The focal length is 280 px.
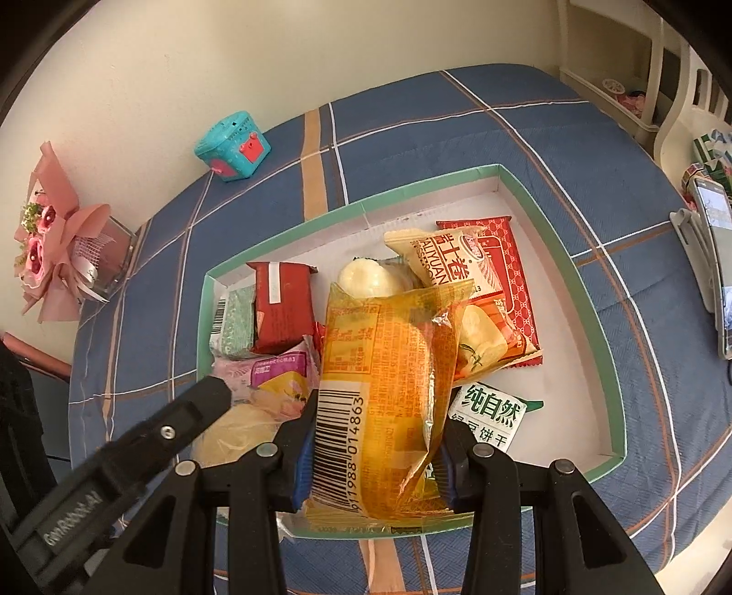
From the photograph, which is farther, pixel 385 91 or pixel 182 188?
pixel 182 188

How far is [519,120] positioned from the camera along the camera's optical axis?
8.99 inches

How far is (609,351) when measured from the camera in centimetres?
11.7

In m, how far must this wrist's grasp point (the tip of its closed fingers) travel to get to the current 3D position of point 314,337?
0.072

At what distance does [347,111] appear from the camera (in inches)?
12.67

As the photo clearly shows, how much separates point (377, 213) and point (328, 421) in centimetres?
18.2

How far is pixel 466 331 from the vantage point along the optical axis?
0.131 m

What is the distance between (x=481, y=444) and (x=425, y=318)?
0.146 ft

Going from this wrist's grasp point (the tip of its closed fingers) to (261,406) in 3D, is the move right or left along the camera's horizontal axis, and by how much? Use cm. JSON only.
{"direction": "left", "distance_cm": 7.0}

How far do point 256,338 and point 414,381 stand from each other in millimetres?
151

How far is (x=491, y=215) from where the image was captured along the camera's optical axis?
7.85 inches

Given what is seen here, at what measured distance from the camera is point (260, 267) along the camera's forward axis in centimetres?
19.7

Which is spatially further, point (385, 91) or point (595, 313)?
point (385, 91)

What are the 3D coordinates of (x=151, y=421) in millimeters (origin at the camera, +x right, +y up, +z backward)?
(-84, -38, -78)

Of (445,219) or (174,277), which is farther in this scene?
(174,277)

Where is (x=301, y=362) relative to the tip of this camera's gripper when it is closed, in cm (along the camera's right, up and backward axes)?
(-4.5, 1.1, -4.2)

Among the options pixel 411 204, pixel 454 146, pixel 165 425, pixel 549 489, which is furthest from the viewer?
pixel 454 146

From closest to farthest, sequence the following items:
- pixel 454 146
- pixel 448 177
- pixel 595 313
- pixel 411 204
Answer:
1. pixel 595 313
2. pixel 448 177
3. pixel 411 204
4. pixel 454 146

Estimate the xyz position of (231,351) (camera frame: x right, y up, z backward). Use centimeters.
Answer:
(-10.8, -2.3, -19.8)

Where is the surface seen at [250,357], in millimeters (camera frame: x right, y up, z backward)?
(-91, -27, -197)

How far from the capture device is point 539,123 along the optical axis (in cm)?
22.0

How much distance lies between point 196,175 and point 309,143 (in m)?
0.269

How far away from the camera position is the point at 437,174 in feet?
0.753

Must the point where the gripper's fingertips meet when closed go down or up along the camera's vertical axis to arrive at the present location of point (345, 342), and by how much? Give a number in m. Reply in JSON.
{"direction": "up", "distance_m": 0.030}

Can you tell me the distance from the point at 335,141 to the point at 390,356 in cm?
31.7

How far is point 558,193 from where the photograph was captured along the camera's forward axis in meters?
0.188

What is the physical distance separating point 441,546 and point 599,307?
0.195 m
